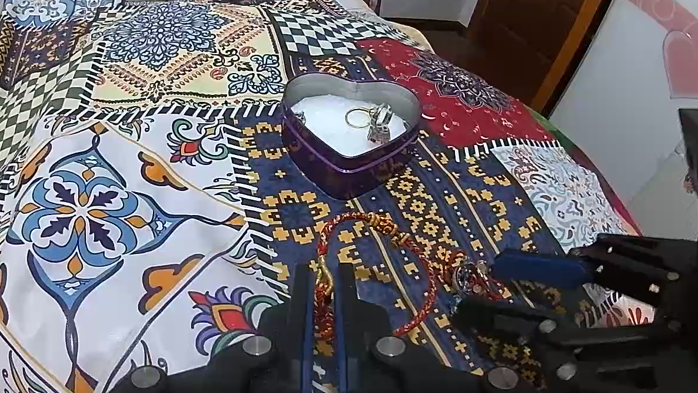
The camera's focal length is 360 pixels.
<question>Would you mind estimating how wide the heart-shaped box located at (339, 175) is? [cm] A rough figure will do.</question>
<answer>Approx. 9 centimetres.</answer>
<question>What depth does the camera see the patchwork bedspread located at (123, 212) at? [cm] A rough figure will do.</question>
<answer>Approx. 17 centimetres.</answer>
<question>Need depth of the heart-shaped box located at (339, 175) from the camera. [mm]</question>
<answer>Approx. 215 millimetres.</answer>
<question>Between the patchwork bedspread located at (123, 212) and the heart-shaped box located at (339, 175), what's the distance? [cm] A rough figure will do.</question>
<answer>Approx. 13 centimetres.</answer>
